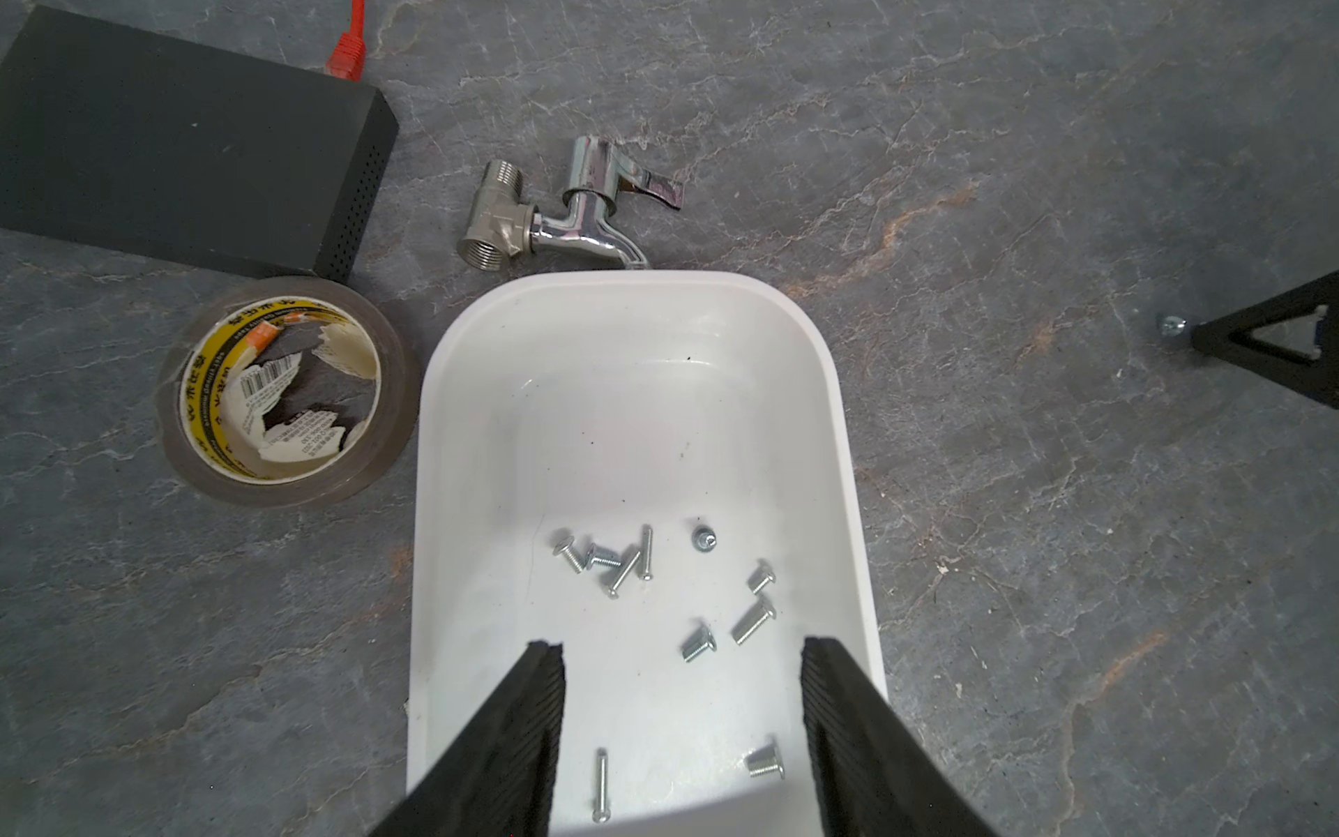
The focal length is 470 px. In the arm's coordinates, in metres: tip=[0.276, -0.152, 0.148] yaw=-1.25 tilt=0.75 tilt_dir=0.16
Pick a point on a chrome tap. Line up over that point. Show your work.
Chrome tap: pixel (509, 231)
Going straight down, the gripper lands at: (635, 596)
Error right in the image ≈ -0.068 m
Error up in the image ≈ 0.165 m
Image right, in the arm's axes = (cos(yaw), sin(yaw)) = (cos(-1.25), sin(-1.25)) = (0.315, -0.949)
Image up, in the arm's axes = (-sin(yaw), cos(yaw)) = (0.949, 0.315)
Move = error right × image right + error up × image up = -0.068 × (0.315, -0.949) + 0.165 × (0.949, 0.315) = (0.135, 0.117) m
New position = tip + move = (0.276, -0.152) + (0.135, 0.117) = (0.411, -0.035) m
Distance to move = √(0.135² + 0.117²) = 0.179 m
Lined up before the move (within 0.02 m)? 0.179 ≥ 0.02, so no
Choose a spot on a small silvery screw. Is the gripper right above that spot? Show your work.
Small silvery screw: pixel (760, 612)
Going straight down, the gripper lands at: (635, 596)
Error right in the image ≈ 0.061 m
Error up in the image ≈ -0.008 m
Image right, in the arm's axes = (cos(yaw), sin(yaw)) = (cos(-1.25), sin(-1.25)) = (0.315, -0.949)
Image up, in the arm's axes = (-sin(yaw), cos(yaw)) = (0.949, 0.315)
Move = error right × image right + error up × image up = 0.061 × (0.315, -0.949) + (-0.008) × (0.949, 0.315) = (0.012, -0.060) m
New position = tip + move = (0.276, -0.152) + (0.012, -0.060) = (0.288, -0.212) m
Distance to move = √(0.012² + (-0.060)²) = 0.061 m
Lined up (within 0.02 m)? 0.061 ≥ 0.02, so no
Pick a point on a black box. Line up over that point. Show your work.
Black box: pixel (188, 152)
Going straight down, the gripper lands at: (635, 596)
Error right in the image ≈ -0.214 m
Error up in the image ≈ 0.187 m
Image right, in the arm's axes = (cos(yaw), sin(yaw)) = (cos(-1.25), sin(-1.25)) = (0.315, -0.949)
Image up, in the arm's axes = (-sin(yaw), cos(yaw)) = (0.949, 0.315)
Move = error right × image right + error up × image up = -0.214 × (0.315, -0.949) + 0.187 × (0.949, 0.315) = (0.110, 0.262) m
New position = tip + move = (0.276, -0.152) + (0.110, 0.262) = (0.386, 0.110) m
Distance to move = √(0.110² + 0.262²) = 0.284 m
Lined up before the move (within 0.02 m)? 0.284 ≥ 0.02, so no
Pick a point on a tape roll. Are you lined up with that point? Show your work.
Tape roll: pixel (248, 315)
Going straight down, the gripper lands at: (635, 596)
Error right in the image ≈ -0.180 m
Error up in the image ≈ 0.117 m
Image right, in the arm's axes = (cos(yaw), sin(yaw)) = (cos(-1.25), sin(-1.25)) = (0.315, -0.949)
Image up, in the arm's axes = (-sin(yaw), cos(yaw)) = (0.949, 0.315)
Move = error right × image right + error up × image up = -0.180 × (0.315, -0.949) + 0.117 × (0.949, 0.315) = (0.054, 0.208) m
New position = tip + move = (0.276, -0.152) + (0.054, 0.208) = (0.330, 0.056) m
Distance to move = √(0.054² + 0.208²) = 0.215 m
Lined up (within 0.02 m)? 0.215 ≥ 0.02, so no
